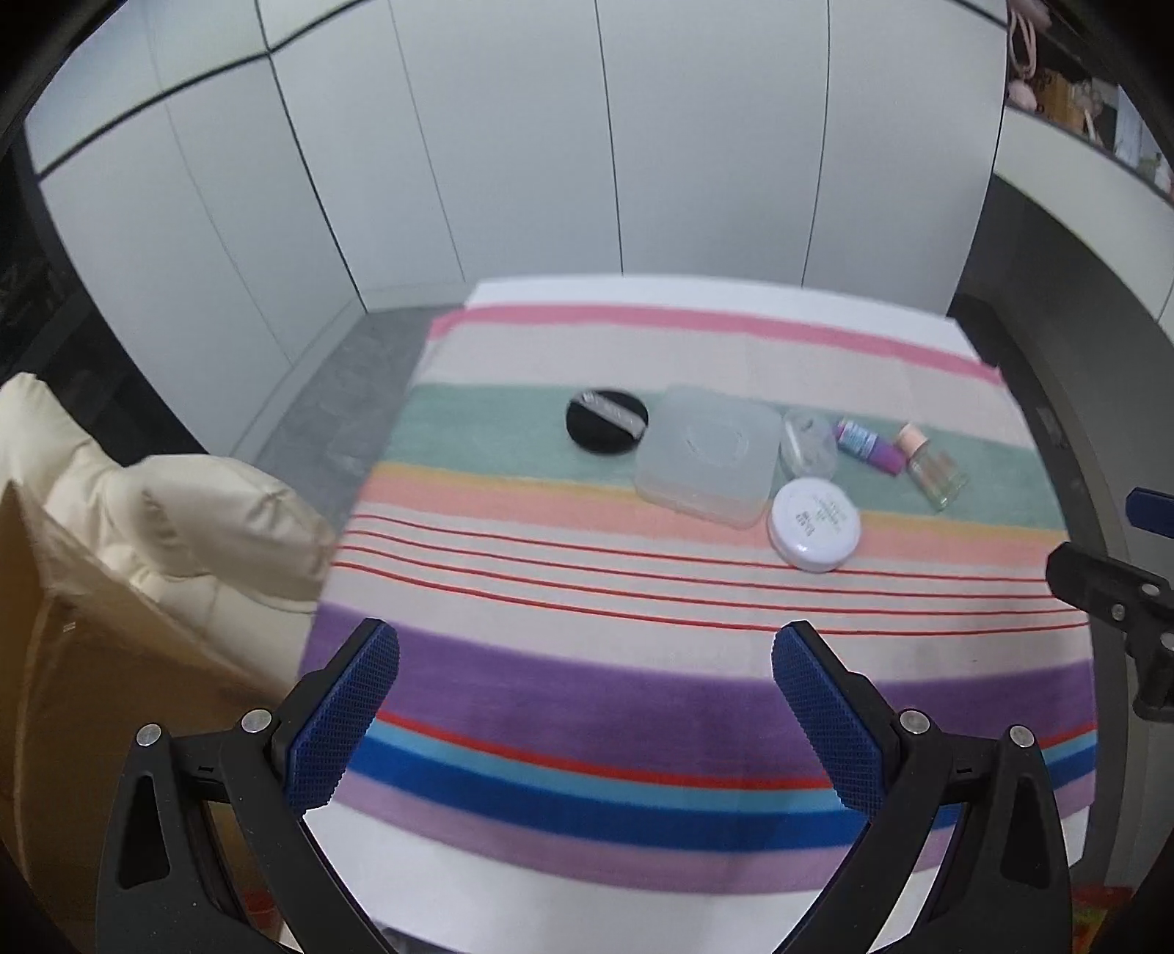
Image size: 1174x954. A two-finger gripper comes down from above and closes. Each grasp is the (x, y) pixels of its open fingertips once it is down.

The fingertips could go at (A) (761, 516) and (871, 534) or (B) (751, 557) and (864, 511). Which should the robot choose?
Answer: B

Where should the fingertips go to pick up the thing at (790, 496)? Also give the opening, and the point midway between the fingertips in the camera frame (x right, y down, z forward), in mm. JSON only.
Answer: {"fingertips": [[754, 560], [857, 500]], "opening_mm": 85, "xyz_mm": [132, 19, 239]}

